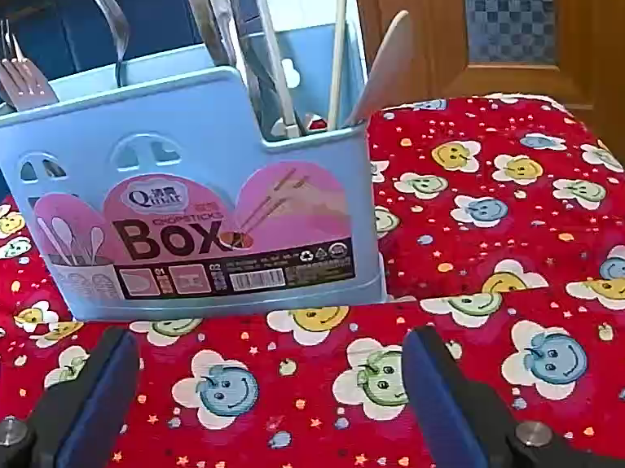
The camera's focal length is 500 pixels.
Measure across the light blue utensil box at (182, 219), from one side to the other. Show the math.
Actual size ≈ 14.2 cm
Edge pixels: (165, 52), (193, 316)
Apparent size = sqrt((193 - 165)^2 + (316 - 52)^2) = 265 px
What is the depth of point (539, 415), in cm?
16.6
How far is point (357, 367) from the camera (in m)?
0.210
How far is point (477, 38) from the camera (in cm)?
122.7
